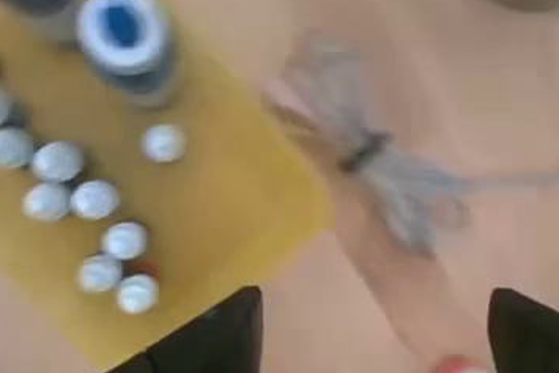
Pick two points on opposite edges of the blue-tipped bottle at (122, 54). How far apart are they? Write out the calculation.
Real size: about 3.3 cm
Edges: (96, 72), (169, 23)
Apparent size = sqrt((169 - 96)^2 + (72 - 23)^2) = 88 px
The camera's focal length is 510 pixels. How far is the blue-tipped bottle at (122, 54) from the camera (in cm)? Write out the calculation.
Distance = focal length * real size / apparent size = 510 * 3.3 / 88 = 19.1 cm
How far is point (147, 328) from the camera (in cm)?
28.6
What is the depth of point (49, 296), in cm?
27.3
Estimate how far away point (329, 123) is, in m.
0.269
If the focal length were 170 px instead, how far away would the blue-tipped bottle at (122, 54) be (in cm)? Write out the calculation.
Distance = focal length * real size / apparent size = 170 * 3.3 / 88 = 6.4 cm
